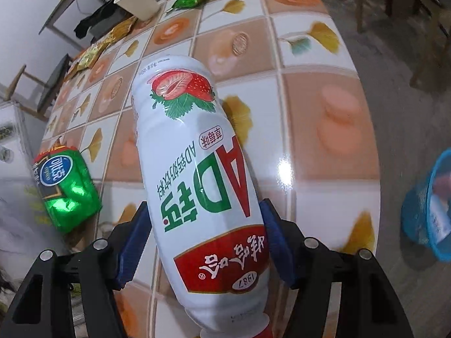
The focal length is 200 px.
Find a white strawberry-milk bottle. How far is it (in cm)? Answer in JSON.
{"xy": [203, 206], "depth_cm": 8.2}
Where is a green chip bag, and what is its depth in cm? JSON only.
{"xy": [71, 199], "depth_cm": 20.1}
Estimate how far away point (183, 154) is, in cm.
9.1
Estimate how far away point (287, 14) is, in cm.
17.7
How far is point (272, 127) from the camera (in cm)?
14.2
